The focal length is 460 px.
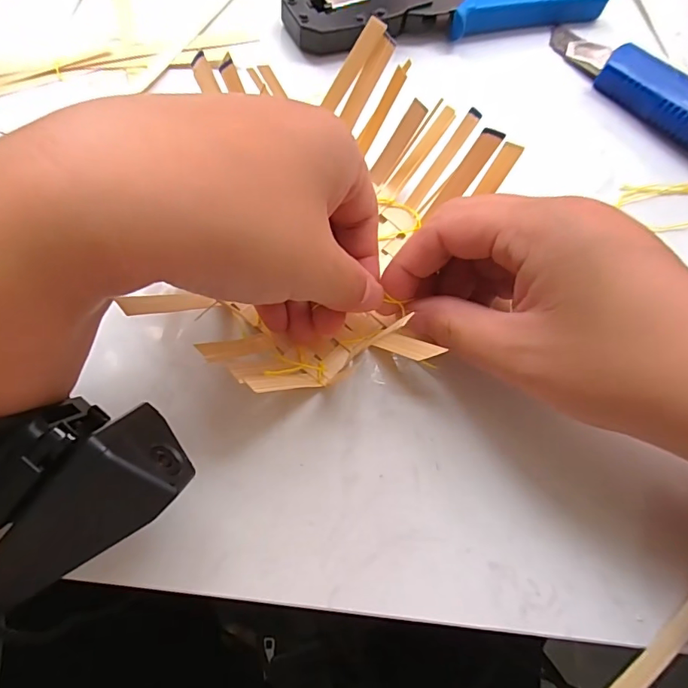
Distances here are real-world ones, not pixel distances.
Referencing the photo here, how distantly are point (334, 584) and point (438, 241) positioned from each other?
0.451 ft

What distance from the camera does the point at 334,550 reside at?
181 mm

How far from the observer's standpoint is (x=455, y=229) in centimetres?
17.7

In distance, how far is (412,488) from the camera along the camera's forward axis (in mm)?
194

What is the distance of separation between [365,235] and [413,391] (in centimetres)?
7.1

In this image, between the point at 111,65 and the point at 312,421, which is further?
the point at 111,65

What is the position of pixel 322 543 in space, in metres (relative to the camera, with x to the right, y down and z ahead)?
(-0.009, 0.080, 0.181)

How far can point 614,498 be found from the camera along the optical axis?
205 millimetres

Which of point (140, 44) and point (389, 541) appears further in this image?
point (140, 44)

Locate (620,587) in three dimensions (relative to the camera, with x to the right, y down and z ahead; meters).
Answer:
(0.108, 0.097, 0.191)

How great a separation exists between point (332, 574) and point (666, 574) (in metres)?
0.132

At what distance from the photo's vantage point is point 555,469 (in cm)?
20.4

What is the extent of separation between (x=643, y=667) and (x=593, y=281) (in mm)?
150

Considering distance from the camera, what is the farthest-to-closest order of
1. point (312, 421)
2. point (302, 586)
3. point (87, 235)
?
point (312, 421) → point (302, 586) → point (87, 235)

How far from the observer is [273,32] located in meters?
0.282

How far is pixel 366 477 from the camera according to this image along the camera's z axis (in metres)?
0.193

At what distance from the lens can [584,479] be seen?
206mm

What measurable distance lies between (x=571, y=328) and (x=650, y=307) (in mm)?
21

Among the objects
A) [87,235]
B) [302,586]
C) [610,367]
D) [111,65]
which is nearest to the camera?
[87,235]

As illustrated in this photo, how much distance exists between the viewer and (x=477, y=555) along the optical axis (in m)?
0.189

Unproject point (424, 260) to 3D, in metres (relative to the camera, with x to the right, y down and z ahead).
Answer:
(0.031, -0.033, 0.189)

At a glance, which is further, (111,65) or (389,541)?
(111,65)

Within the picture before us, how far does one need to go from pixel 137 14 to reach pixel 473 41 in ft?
0.669
